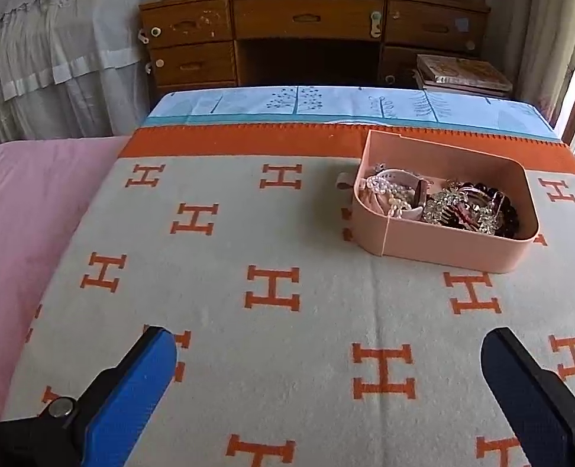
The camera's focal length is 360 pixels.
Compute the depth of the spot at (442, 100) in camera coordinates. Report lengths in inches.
The distance between the lens and the spot at (442, 100) is 21 in.

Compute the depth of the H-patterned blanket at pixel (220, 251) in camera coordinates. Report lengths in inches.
The distance between the lens and the H-patterned blanket at pixel (220, 251) is 13 in.

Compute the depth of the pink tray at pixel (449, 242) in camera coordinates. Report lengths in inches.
The distance between the lens and the pink tray at pixel (449, 242) is 11 in.

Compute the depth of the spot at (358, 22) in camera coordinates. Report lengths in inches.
The distance between the lens and the spot at (358, 22) is 39 in.

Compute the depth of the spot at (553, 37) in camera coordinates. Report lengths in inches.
The distance between the lens and the spot at (553, 37) is 22 in.

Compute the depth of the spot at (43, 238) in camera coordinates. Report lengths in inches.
The distance between the lens and the spot at (43, 238) is 22 in.

